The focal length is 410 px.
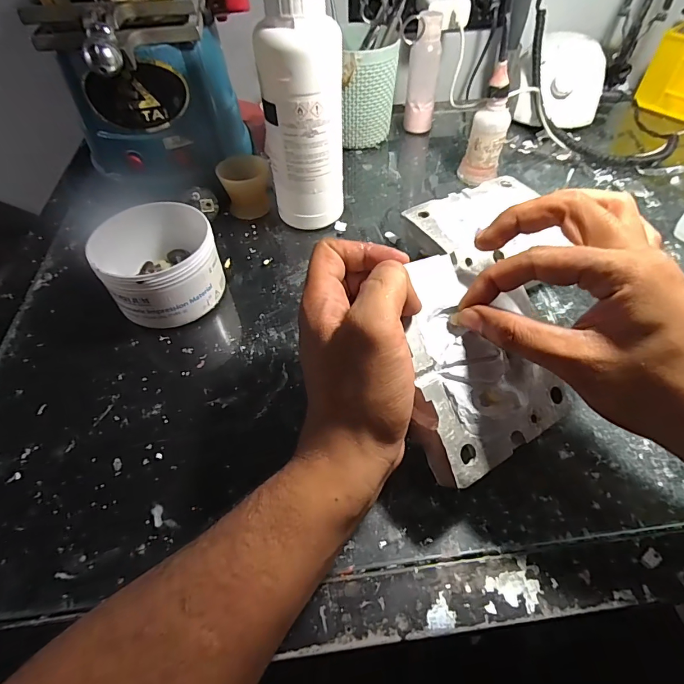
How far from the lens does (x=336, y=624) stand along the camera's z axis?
0.709ft

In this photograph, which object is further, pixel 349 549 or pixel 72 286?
pixel 72 286

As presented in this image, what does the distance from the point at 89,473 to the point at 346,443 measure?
0.19m

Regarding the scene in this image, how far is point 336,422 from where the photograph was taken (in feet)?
0.62

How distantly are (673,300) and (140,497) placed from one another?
0.30 meters

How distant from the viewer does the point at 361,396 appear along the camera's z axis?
0.601 feet

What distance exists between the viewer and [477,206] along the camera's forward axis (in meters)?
0.37

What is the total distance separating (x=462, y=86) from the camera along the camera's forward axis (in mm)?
617

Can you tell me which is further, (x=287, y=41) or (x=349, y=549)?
(x=287, y=41)

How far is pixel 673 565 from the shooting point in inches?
9.06

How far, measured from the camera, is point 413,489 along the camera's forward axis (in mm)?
254

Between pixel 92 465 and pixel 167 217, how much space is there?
20.2cm

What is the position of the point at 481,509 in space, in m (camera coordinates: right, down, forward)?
(0.086, 0.102, 0.251)

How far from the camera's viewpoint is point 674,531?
0.798 ft

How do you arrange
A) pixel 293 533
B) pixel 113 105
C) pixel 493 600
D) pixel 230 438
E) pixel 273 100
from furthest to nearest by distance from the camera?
1. pixel 113 105
2. pixel 273 100
3. pixel 230 438
4. pixel 493 600
5. pixel 293 533

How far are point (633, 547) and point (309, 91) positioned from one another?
14.95 inches

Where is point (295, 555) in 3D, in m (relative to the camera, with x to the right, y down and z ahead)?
(-0.020, 0.090, 0.173)

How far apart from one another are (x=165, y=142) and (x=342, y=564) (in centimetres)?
39.7

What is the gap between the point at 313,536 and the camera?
17.6cm

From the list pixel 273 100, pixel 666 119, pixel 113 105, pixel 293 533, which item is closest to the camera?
pixel 293 533

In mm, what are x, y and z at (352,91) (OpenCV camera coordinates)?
(12, -278, 455)

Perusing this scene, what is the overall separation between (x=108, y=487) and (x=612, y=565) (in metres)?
0.31

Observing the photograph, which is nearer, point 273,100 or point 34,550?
point 34,550
